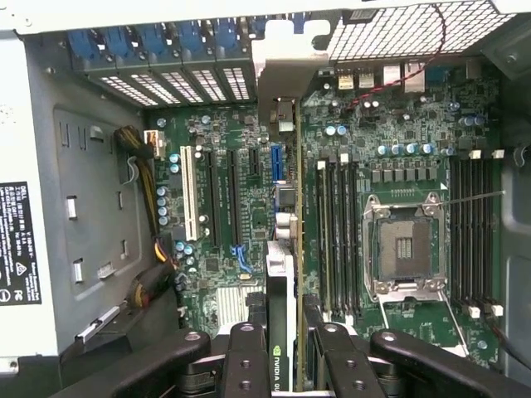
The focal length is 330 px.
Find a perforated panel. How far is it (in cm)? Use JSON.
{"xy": [398, 28], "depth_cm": 21.0}
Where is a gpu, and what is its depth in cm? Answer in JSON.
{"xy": [282, 365], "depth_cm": 13.0}
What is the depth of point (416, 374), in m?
0.090
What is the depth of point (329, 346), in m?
0.095
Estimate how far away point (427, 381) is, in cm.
8.8
